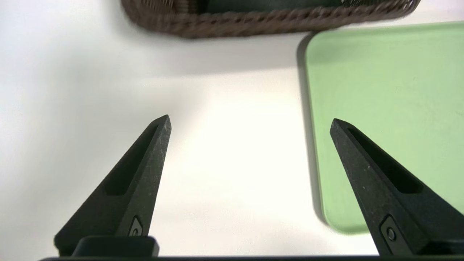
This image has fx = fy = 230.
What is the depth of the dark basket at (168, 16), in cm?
23.2
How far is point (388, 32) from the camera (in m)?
0.327
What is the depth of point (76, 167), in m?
0.301
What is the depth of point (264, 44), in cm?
32.3
